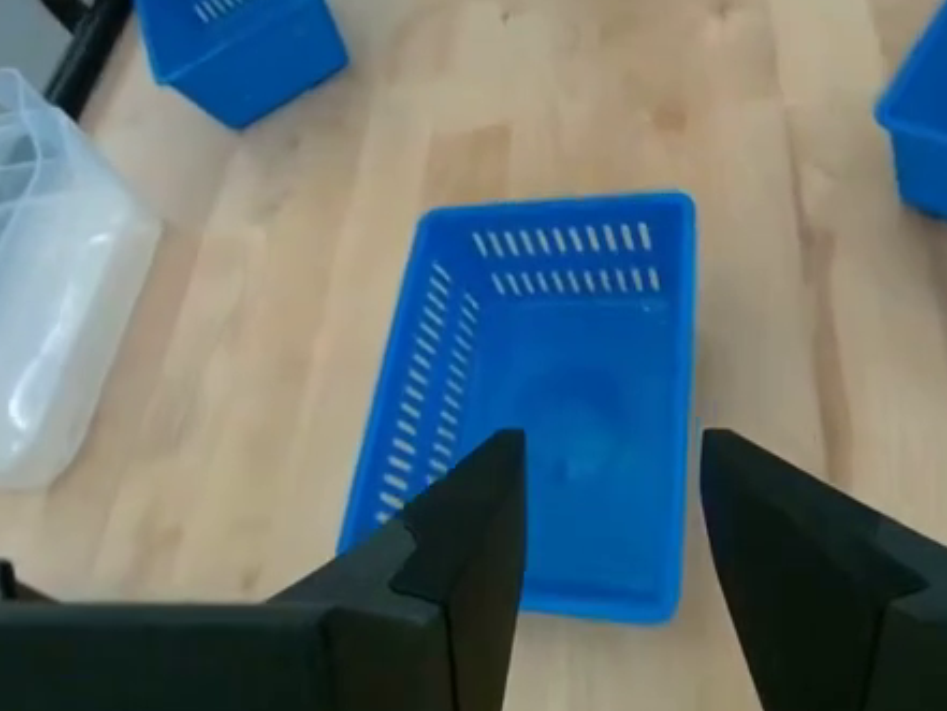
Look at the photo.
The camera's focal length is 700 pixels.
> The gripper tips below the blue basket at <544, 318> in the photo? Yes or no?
yes
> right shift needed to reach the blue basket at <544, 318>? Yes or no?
no
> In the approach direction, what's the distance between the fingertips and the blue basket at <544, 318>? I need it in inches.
8 in
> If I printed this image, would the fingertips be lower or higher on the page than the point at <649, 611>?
higher
